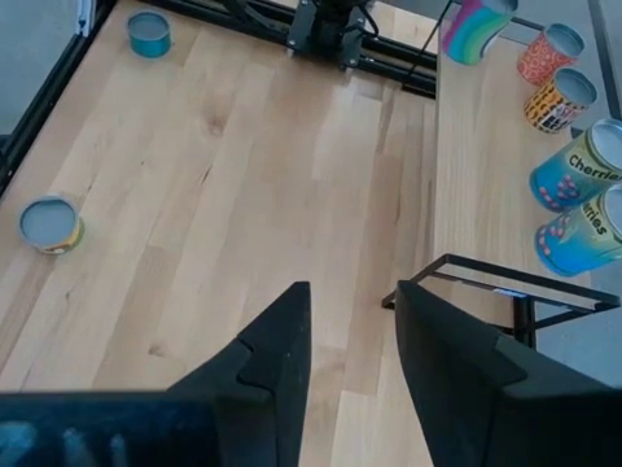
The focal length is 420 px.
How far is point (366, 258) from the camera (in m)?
0.594
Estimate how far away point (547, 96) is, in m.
0.532
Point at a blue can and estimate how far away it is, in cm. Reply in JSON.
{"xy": [603, 156], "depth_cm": 42.7}
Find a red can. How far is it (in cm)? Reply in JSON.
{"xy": [553, 51], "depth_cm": 55.0}
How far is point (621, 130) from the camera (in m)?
0.449
